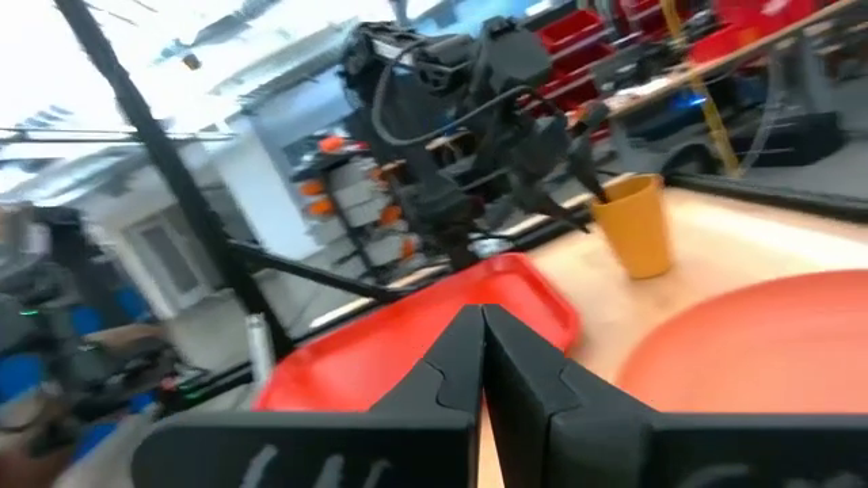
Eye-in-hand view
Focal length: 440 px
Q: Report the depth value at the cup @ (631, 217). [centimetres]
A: 46.4
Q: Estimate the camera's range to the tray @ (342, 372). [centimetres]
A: 62.3
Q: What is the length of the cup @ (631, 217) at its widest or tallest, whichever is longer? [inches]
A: 4.6
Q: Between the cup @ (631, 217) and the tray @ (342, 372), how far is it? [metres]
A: 0.429
